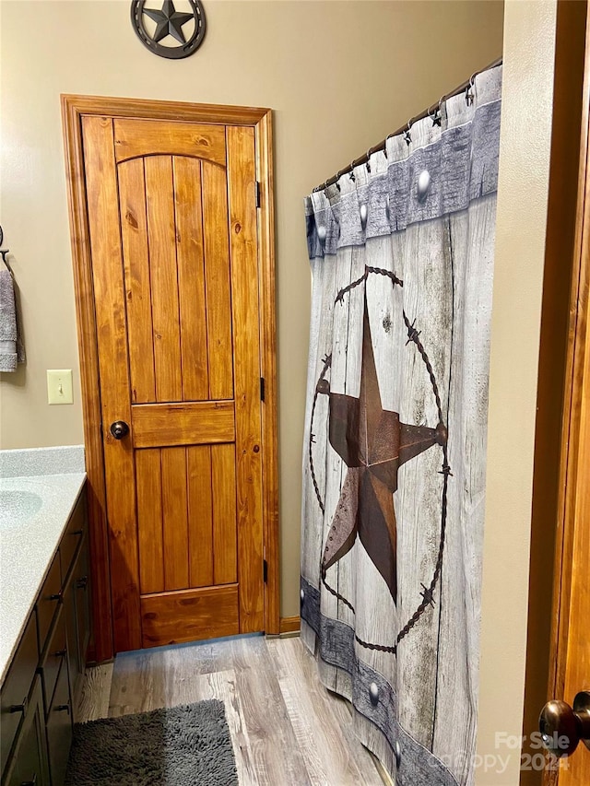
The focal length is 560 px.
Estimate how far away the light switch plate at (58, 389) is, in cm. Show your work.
Edge pixels: (59, 369), (59, 405)
True span ≈ 14.1 cm
Span in pixels = 405 − 369 = 36 px
Distance from the camera = focal length × true span ÷ span in pixels = 560 × 14.1 ÷ 36 = 219.3 cm
